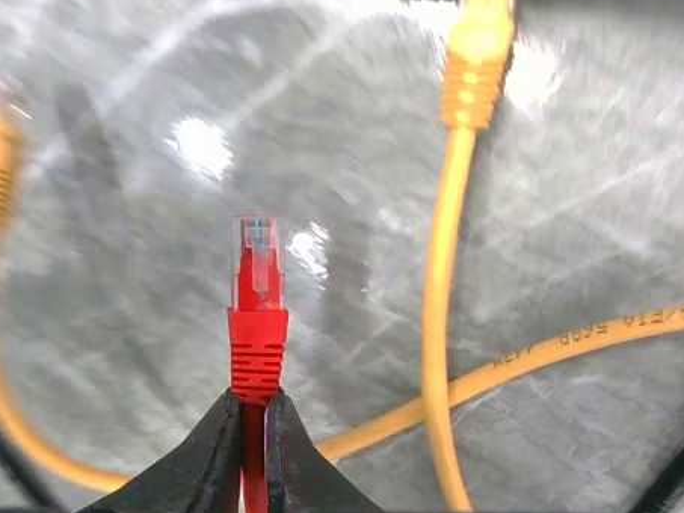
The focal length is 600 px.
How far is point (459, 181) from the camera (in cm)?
13.6
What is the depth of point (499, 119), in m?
0.14
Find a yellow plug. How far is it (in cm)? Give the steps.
Position in the image: (480, 39)
Opposite edges: (448, 44), (507, 57)
Span in the image = sqrt((507 - 448)^2 + (57 - 44)^2) = 60 px
True span: about 1.3 cm
Depth = focal length * true span / span in the image = 600 * 1.3 / 60 = 13.0 cm
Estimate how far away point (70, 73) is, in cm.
18.5
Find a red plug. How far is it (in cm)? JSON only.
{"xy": [255, 316], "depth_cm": 13.4}
